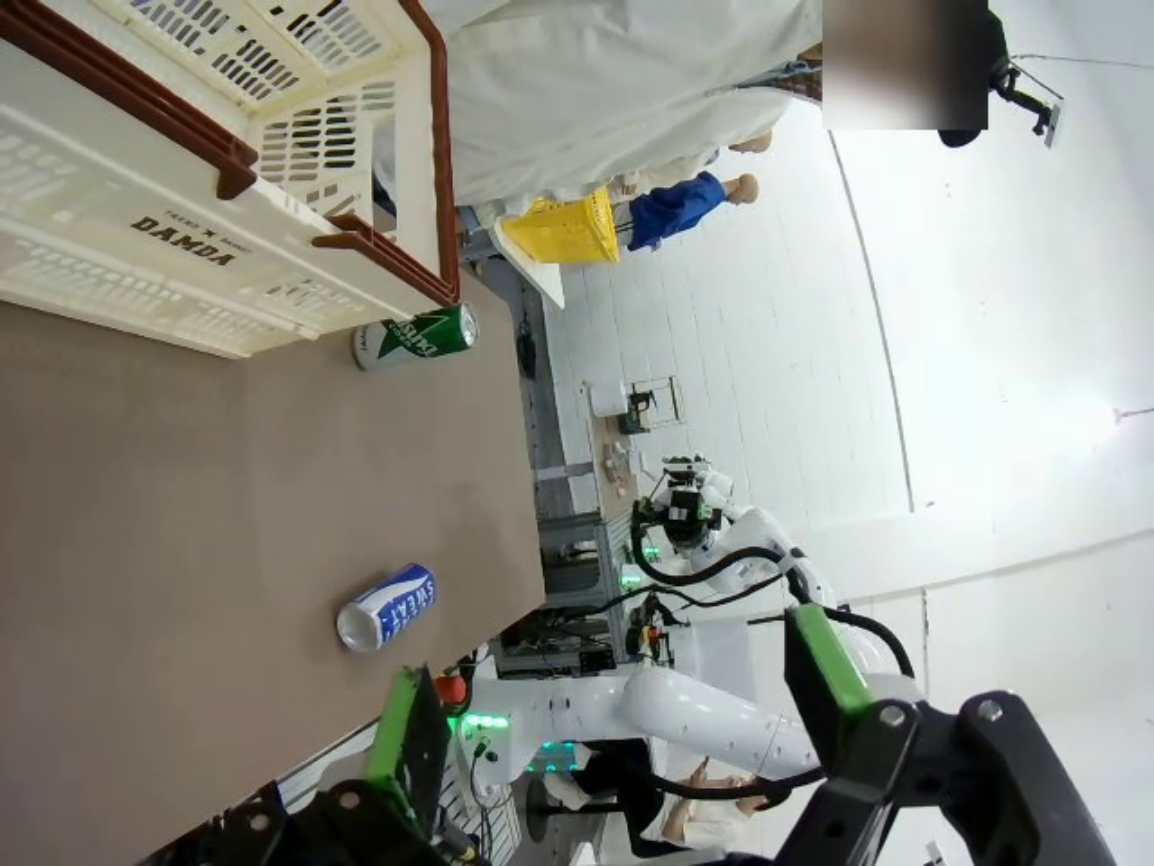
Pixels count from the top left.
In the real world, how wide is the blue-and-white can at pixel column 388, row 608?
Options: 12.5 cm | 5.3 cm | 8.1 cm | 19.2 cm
5.3 cm

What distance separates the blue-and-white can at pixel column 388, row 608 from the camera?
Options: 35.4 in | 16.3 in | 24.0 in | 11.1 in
24.0 in

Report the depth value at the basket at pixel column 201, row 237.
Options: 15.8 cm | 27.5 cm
27.5 cm

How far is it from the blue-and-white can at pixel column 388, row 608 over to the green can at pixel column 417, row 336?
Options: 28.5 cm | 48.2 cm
28.5 cm

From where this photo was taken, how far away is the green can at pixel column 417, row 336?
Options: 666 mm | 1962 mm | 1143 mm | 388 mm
666 mm

